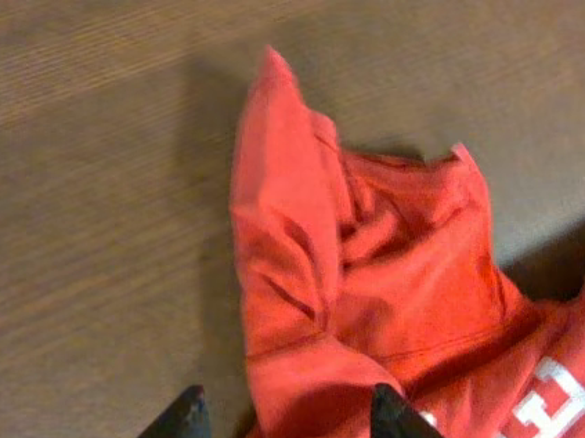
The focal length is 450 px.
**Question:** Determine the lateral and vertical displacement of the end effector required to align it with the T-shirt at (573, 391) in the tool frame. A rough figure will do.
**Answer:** right by 13 centimeters, down by 8 centimeters

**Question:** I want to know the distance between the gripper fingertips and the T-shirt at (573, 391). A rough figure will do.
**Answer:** approx. 18 centimeters

